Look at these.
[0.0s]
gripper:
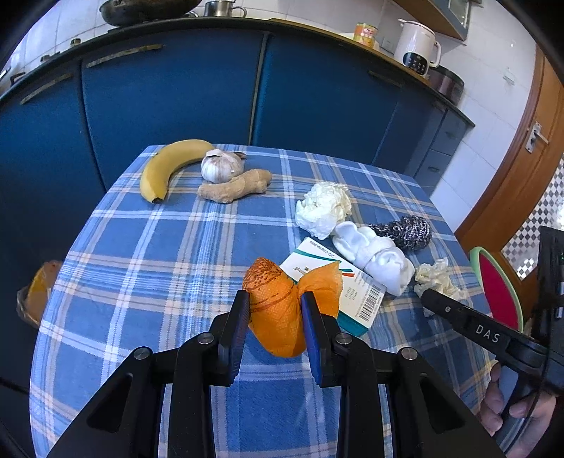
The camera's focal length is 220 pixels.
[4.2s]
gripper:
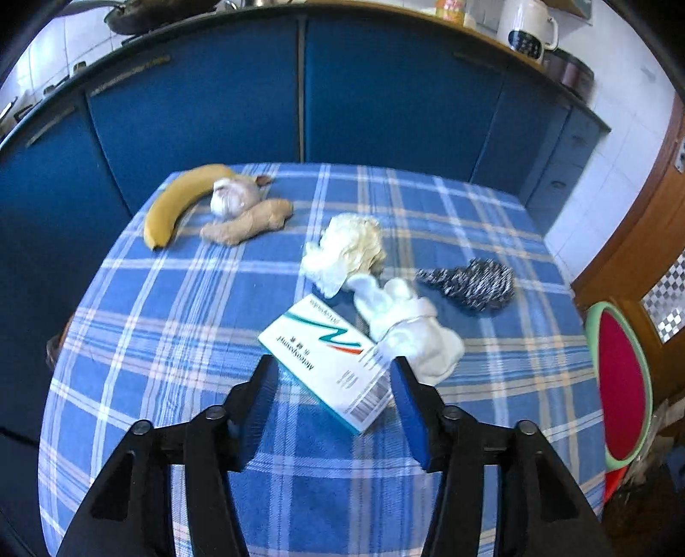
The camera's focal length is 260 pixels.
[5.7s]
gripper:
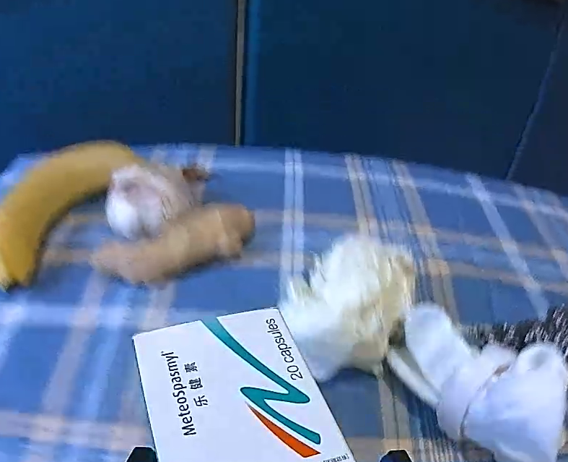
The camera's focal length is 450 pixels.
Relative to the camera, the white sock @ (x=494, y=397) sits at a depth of 0.143 meters.
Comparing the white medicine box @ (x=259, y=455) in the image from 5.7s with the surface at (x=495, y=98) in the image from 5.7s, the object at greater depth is the surface at (x=495, y=98) in the image from 5.7s.
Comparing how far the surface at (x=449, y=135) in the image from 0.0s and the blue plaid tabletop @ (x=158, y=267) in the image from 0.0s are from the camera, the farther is the surface at (x=449, y=135) in the image from 0.0s.
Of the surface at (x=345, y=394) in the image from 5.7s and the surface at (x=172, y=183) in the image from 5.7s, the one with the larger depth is the surface at (x=172, y=183) in the image from 5.7s.
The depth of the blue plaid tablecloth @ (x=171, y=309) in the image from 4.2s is 0.193 meters.
